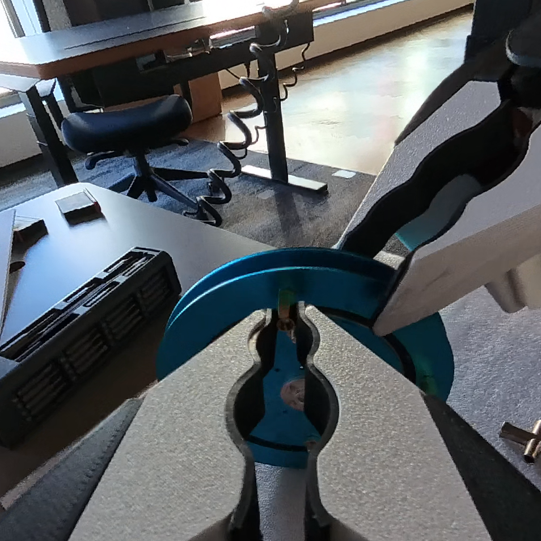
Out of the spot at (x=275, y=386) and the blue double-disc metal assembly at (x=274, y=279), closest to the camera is the blue double-disc metal assembly at (x=274, y=279).
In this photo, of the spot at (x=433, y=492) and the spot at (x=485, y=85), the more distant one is the spot at (x=485, y=85).
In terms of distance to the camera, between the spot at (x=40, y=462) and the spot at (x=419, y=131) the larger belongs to the spot at (x=40, y=462).
